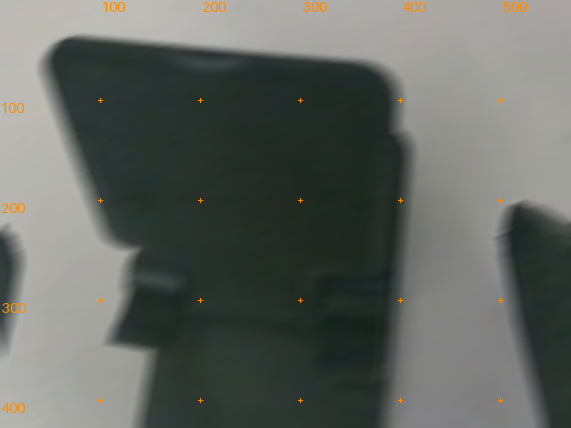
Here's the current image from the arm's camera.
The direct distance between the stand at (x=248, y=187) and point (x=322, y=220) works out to two centimetres.
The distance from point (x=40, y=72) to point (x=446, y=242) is fifteen centimetres.
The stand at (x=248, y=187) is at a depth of eighteen centimetres.
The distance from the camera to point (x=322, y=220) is nineteen centimetres.
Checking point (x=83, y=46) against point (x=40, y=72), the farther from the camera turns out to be point (x=40, y=72).
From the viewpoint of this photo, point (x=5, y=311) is fifteen centimetres away.
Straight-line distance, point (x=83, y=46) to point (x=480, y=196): fifteen centimetres.
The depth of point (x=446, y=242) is twenty-six centimetres.
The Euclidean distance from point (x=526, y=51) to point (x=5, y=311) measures nineteen centimetres.
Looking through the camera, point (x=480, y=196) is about twenty-seven centimetres away.
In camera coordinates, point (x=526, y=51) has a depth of twenty-eight centimetres.
